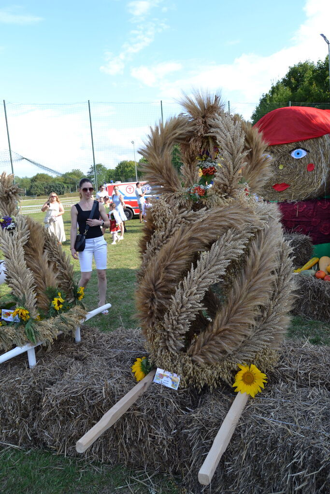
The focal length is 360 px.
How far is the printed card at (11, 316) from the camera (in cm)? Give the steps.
Opposite edges: (1, 318), (19, 318)
Physical size ~ 14.1 cm
Size in the image = 19 - 1 = 18 px
Distance = focal length * physical size / size in the image = 360 * 14.1 / 18 = 282.0 cm
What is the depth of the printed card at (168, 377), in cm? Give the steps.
Opposite edges: (154, 375), (179, 384)
Physical size ~ 15.7 cm
Size in the image = sqrt((179 - 154)**2 + (384 - 375)**2) = 27 px
Distance = focal length * physical size / size in the image = 360 * 15.7 / 27 = 209.3 cm
